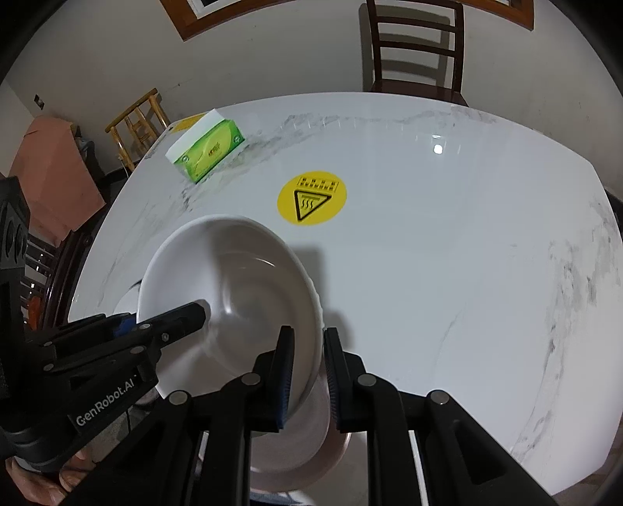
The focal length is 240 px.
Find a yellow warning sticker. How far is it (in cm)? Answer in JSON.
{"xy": [310, 199], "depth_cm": 32.0}
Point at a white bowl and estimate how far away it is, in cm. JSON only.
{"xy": [230, 262], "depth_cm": 15.0}
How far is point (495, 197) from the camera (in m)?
0.256
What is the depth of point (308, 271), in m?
0.280
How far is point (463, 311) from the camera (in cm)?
21.8
